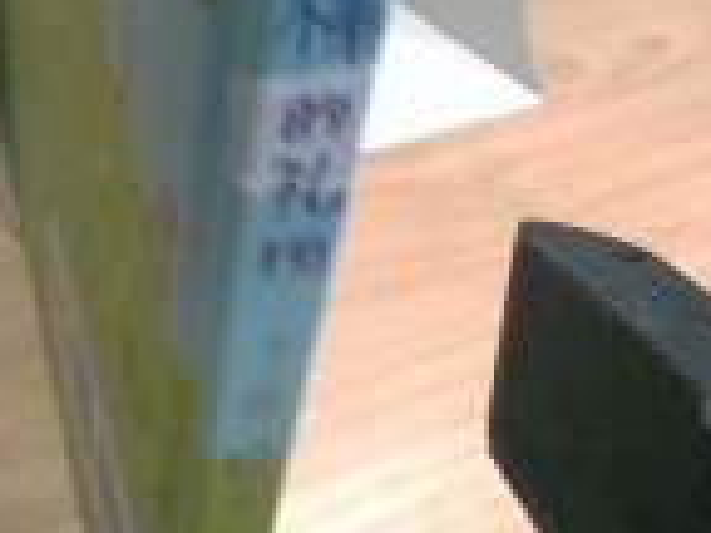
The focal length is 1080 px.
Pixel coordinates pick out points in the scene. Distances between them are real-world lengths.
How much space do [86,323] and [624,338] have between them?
99 millimetres

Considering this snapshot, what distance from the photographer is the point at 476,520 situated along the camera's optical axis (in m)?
0.218

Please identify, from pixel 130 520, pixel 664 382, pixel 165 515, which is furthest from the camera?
pixel 130 520

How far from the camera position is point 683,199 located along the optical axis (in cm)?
33.6

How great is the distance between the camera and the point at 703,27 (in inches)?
17.40

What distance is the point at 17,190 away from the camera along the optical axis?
236 mm

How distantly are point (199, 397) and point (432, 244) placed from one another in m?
0.185

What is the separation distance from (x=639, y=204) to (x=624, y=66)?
0.088m

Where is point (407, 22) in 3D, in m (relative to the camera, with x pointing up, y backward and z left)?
(0.085, -0.387, -0.016)

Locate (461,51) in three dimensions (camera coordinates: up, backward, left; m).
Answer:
(0.072, -0.377, -0.034)

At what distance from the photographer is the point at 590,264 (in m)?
0.098

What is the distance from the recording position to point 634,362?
0.088m

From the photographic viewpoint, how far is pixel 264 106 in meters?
0.088

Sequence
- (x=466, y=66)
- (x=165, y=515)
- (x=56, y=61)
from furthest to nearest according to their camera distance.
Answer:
(x=466, y=66) → (x=56, y=61) → (x=165, y=515)

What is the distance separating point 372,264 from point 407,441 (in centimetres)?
5.8

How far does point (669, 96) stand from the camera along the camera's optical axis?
38.8 centimetres

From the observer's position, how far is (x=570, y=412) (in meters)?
0.097

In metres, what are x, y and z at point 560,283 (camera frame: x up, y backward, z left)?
(-0.001, -0.099, -0.017)

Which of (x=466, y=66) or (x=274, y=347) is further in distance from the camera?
(x=466, y=66)

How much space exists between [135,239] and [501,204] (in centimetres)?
19.4

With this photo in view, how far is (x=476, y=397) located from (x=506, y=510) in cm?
3.2

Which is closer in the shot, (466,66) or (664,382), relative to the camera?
(664,382)
